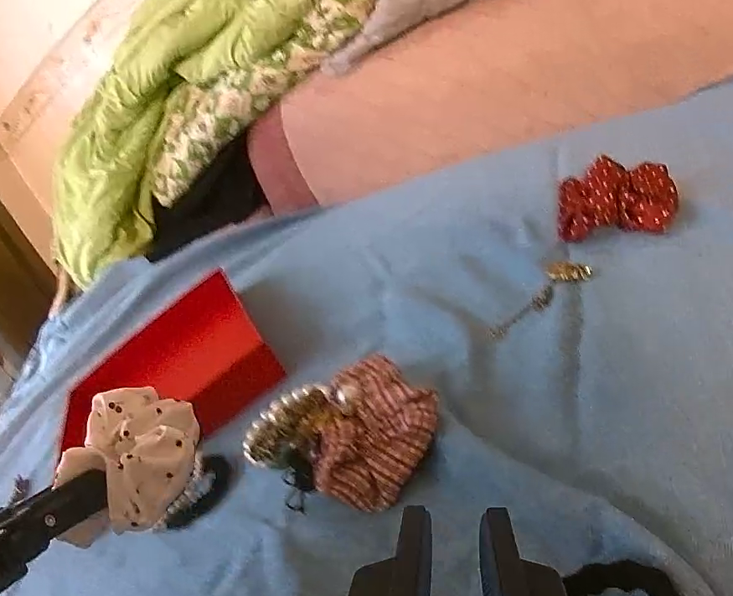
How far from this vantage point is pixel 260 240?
711mm

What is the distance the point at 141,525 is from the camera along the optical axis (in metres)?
0.21

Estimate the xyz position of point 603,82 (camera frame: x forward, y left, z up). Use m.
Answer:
(0.530, -0.266, 0.269)

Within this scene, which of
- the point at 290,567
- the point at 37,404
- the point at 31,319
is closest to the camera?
the point at 290,567

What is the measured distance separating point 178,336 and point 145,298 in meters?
0.18

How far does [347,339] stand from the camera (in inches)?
15.21

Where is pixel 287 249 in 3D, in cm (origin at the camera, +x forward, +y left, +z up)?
(62.6, 9.7, 6.1)

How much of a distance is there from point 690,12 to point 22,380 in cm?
118.6

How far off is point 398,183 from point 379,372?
400 millimetres

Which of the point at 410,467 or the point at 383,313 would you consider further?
the point at 383,313

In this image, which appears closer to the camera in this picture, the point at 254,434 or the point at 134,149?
the point at 254,434

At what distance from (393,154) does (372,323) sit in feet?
1.12

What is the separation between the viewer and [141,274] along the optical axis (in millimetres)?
812

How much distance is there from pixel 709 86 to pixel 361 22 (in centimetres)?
44.2

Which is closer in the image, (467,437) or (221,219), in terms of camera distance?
(467,437)

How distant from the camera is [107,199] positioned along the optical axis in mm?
801

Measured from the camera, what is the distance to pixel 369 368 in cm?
29.6

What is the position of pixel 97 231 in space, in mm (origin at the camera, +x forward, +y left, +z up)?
(812, 472, 132)

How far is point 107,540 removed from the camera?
334 mm

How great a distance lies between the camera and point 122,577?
288mm

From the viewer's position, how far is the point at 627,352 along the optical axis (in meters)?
0.24

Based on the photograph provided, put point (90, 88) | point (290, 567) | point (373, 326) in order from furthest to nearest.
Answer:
point (90, 88), point (373, 326), point (290, 567)

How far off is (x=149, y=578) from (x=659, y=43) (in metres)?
0.71
